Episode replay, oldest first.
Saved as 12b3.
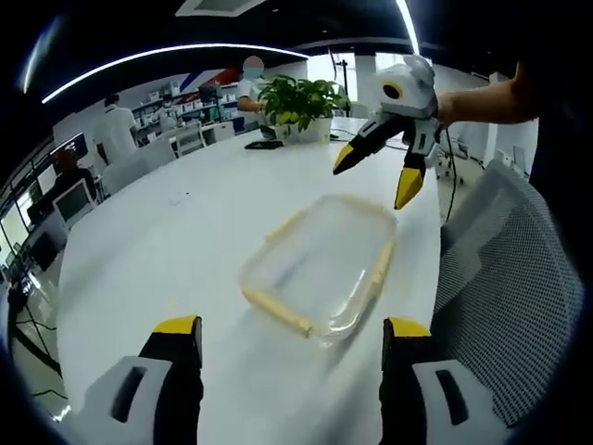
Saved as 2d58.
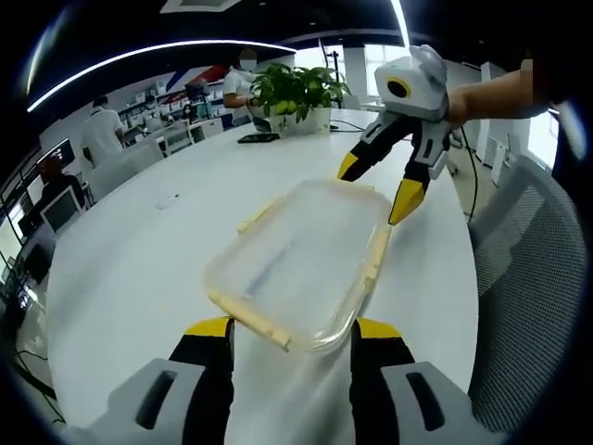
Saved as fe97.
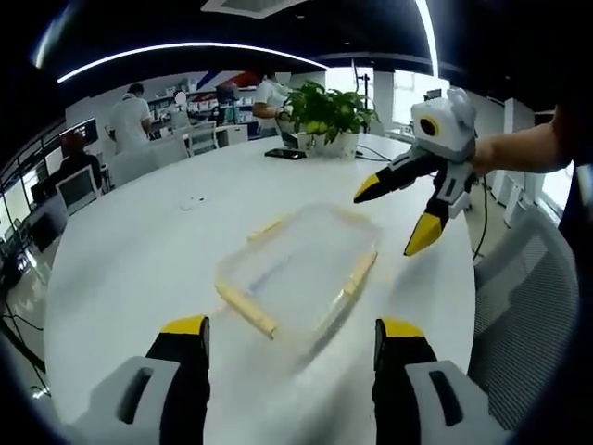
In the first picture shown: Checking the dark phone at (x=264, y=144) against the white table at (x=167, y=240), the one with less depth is the white table.
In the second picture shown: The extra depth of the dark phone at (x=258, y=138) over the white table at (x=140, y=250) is 43.9 centimetres.
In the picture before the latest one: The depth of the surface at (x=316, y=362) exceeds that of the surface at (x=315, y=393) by 2.2 centimetres.
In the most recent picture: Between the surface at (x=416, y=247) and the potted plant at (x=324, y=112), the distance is 67.6 centimetres.
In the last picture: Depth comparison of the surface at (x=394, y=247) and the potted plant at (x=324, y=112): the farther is the potted plant at (x=324, y=112).
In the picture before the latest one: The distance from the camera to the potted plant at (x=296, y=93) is 60.5 centimetres.
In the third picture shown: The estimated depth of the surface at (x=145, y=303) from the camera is 19.3 centimetres.
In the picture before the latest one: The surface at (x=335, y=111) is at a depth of 138.4 centimetres.
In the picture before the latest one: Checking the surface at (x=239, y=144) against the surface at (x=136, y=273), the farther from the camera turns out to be the surface at (x=239, y=144).
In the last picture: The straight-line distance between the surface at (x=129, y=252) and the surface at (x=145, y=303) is 14.9 centimetres.
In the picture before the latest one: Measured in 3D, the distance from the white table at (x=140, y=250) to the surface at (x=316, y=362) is 31.8 centimetres.
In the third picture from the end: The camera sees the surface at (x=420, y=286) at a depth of 20.5 centimetres.
